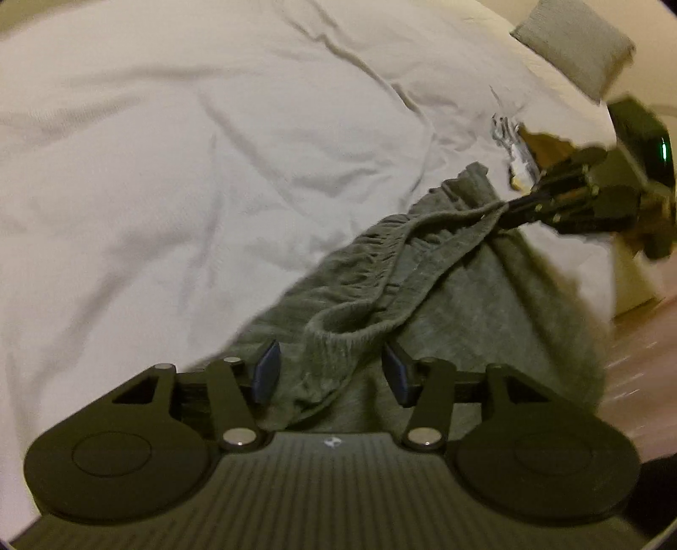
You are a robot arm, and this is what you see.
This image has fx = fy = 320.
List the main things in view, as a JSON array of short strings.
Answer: ["bed with a pale cover", "grey garment", "black gripper in the foreground", "second gripper at the right", "grey cushion"]
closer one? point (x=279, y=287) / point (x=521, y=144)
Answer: point (x=279, y=287)
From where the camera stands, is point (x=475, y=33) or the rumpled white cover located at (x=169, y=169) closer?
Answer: the rumpled white cover located at (x=169, y=169)
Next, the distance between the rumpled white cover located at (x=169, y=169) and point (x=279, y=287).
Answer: 142 mm
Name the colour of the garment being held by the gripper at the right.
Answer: Dark grey
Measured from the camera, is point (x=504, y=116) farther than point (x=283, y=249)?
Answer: yes
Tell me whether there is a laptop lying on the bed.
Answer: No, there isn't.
